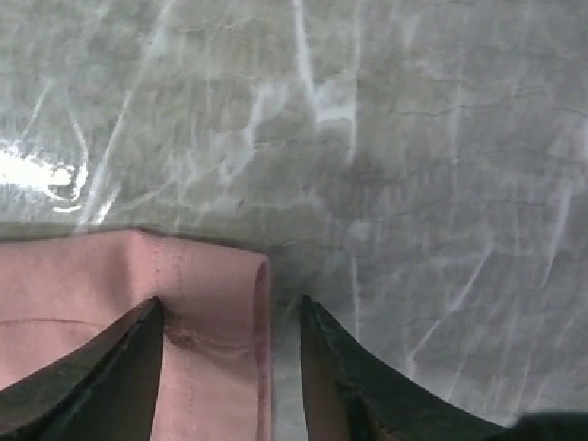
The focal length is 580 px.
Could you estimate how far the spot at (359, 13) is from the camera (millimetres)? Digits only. 122
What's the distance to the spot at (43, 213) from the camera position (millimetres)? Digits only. 139
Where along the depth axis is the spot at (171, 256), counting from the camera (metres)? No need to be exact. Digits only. 0.14
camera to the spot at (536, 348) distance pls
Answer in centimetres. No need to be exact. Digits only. 15
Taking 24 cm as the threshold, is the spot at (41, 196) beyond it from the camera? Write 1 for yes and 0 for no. 0
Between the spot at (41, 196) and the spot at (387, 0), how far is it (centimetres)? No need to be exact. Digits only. 9
